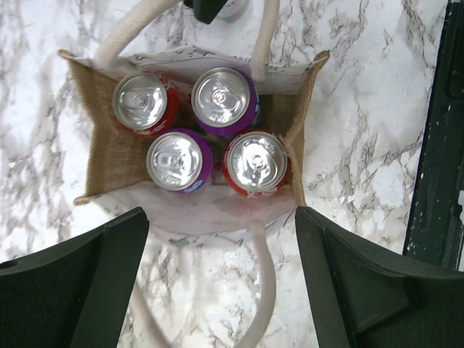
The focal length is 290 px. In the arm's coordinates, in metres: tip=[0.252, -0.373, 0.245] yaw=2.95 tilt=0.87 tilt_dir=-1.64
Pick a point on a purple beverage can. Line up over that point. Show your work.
Purple beverage can: pixel (225, 94)
Spot straight below the gripper: (243, 196)
Offset right in the image ≈ -0.016 m
Offset up in the image ≈ 0.094 m
Image right, in the arm's axes = (cos(yaw), sin(yaw)) = (cos(2.95), sin(2.95)) = (-0.982, 0.190)
Image up, in the arm's axes = (-sin(yaw), cos(yaw)) = (-0.190, -0.982)
Move = offset right × image right + offset up × image up = -0.016 × (-0.982, 0.190) + 0.094 × (-0.190, -0.982) = (-0.002, -0.095) m
Target = tip + move = (0.252, -0.373) + (-0.002, -0.095) = (0.250, -0.468) m
Length of the move = √((-0.002)² + (-0.095)²) = 0.095 m
Lined up already (within 0.02 m)? 0.095 ≥ 0.02, so no
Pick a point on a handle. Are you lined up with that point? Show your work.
Handle: pixel (251, 337)
Spot straight below the gripper: (243, 196)
Offset right in the image ≈ 0.014 m
Offset up in the image ≈ -0.074 m
Image right, in the arm's axes = (cos(yaw), sin(yaw)) = (cos(2.95), sin(2.95)) = (-0.982, 0.190)
Image up, in the arm's axes = (-sin(yaw), cos(yaw)) = (-0.190, -0.982)
Move = offset right × image right + offset up × image up = 0.014 × (-0.982, 0.190) + (-0.074) × (-0.190, -0.982) = (0.000, 0.075) m
Target = tip + move = (0.252, -0.373) + (0.000, 0.075) = (0.252, -0.298) m
Length of the move = √(0.000² + 0.075²) = 0.075 m
Lined up (within 0.02 m)? 0.075 ≥ 0.02, so no
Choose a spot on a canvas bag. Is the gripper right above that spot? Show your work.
Canvas bag: pixel (228, 219)
Spot straight below the gripper: (243, 196)
Offset right in the image ≈ -0.019 m
Offset up in the image ≈ -0.025 m
Image right, in the arm's axes = (cos(yaw), sin(yaw)) = (cos(2.95), sin(2.95)) = (-0.982, 0.190)
Image up, in the arm's axes = (-sin(yaw), cos(yaw)) = (-0.190, -0.982)
Move = offset right × image right + offset up × image up = -0.019 × (-0.982, 0.190) + (-0.025) × (-0.190, -0.982) = (0.023, 0.021) m
Target = tip + move = (0.252, -0.373) + (0.023, 0.021) = (0.275, -0.352) m
Length of the move = √(0.023² + 0.021²) = 0.031 m
Lined up (within 0.02 m)? 0.031 ≥ 0.02, so no
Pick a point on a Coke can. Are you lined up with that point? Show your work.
Coke can: pixel (255, 159)
Spot straight below the gripper: (243, 196)
Offset right in the image ≈ 0.012 m
Offset up in the image ≈ 0.034 m
Image right, in the arm's axes = (cos(yaw), sin(yaw)) = (cos(2.95), sin(2.95)) = (-0.982, 0.190)
Image up, in the arm's axes = (-sin(yaw), cos(yaw)) = (-0.190, -0.982)
Move = offset right × image right + offset up × image up = 0.012 × (-0.982, 0.190) + 0.034 × (-0.190, -0.982) = (-0.018, -0.031) m
Target = tip + move = (0.252, -0.373) + (-0.018, -0.031) = (0.234, -0.404) m
Length of the move = √((-0.018)² + (-0.031)²) = 0.036 m
Lined up (within 0.02 m)? 0.036 ≥ 0.02, so no
